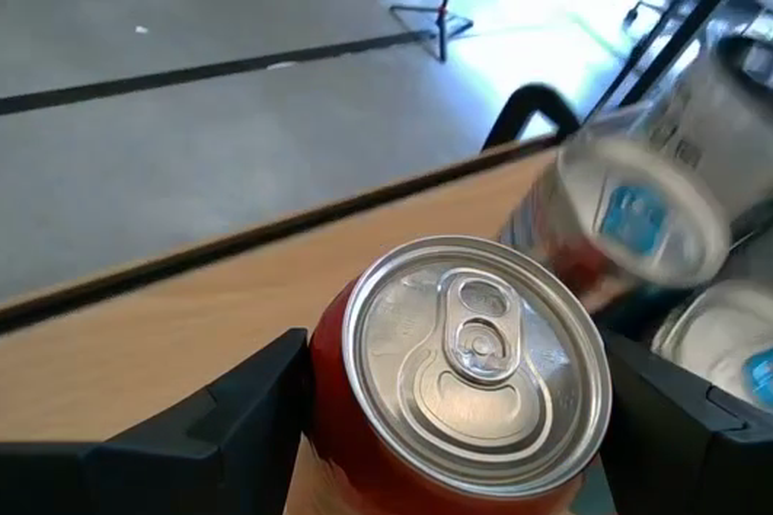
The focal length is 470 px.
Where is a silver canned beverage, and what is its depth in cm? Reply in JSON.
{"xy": [617, 220], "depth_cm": 12.6}
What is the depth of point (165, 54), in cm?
154.0
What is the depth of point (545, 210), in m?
0.135
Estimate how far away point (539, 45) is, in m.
2.198
